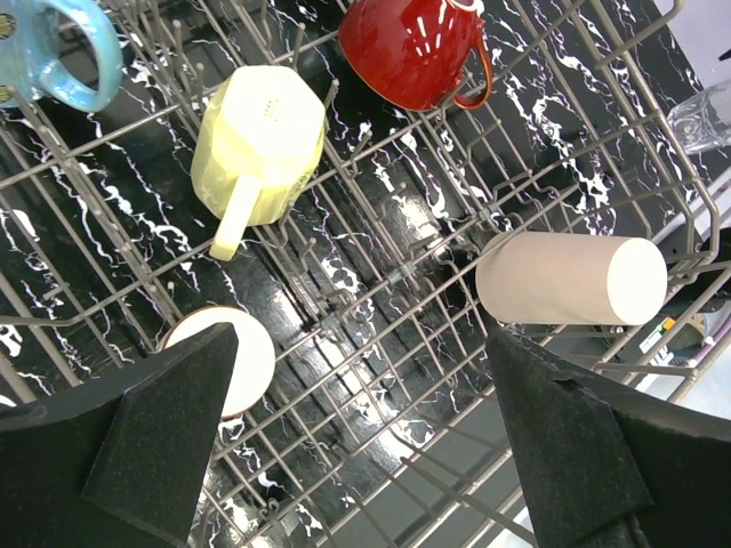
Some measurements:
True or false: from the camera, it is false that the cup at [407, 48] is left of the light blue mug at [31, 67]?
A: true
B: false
A
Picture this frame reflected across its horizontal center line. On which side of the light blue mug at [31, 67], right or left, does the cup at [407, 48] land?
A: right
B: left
A
